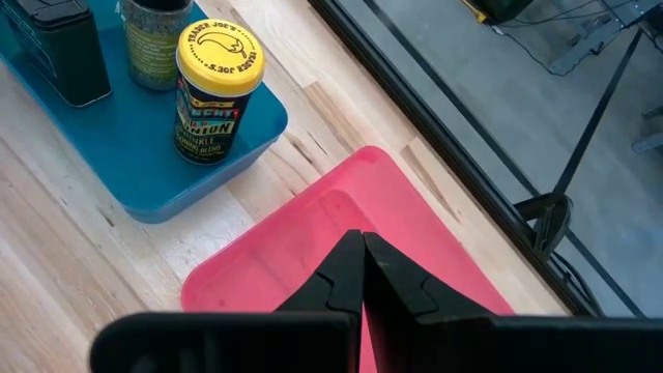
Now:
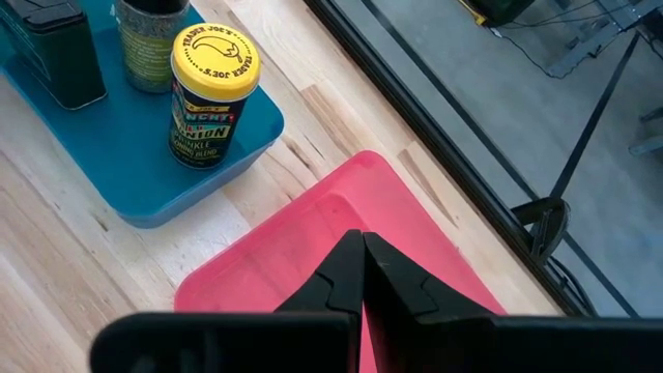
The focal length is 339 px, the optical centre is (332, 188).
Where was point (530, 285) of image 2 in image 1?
[533, 280]
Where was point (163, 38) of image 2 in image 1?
[167, 35]
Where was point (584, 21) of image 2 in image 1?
[586, 18]
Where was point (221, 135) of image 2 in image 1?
[225, 131]
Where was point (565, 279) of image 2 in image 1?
[568, 274]
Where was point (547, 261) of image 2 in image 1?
[550, 256]
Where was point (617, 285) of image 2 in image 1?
[621, 282]
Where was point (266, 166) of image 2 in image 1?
[270, 162]
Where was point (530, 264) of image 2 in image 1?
[533, 259]
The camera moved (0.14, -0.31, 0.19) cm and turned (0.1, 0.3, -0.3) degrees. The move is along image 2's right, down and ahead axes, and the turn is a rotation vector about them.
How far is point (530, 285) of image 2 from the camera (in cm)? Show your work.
In image 1: (533, 280)
Lens distortion: small
Corrected for the turn = (533, 280) rotated by (-0.1, -0.3, 0.3) degrees = (530, 281)
Shift in y = 281 - 285 = -4 px, too small to triangulate
Depth by eye ≈ 39.5 cm
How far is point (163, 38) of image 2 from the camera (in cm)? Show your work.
In image 1: (167, 35)
Lens distortion: small
Corrected for the turn = (167, 35) rotated by (-0.1, -0.3, 0.3) degrees = (166, 34)
Shift in y = 34 - 38 = -4 px, too small to triangulate
Depth by eye ≈ 23.2 cm
